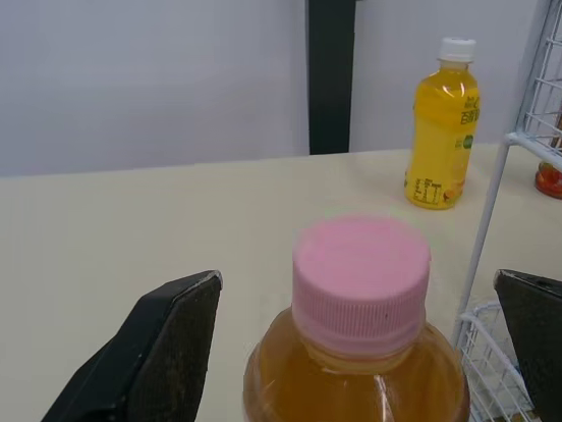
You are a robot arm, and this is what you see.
* **the yellow bottle real-world length:** 156 millimeters.
* **estimated width of the yellow bottle:** 59 millimeters.
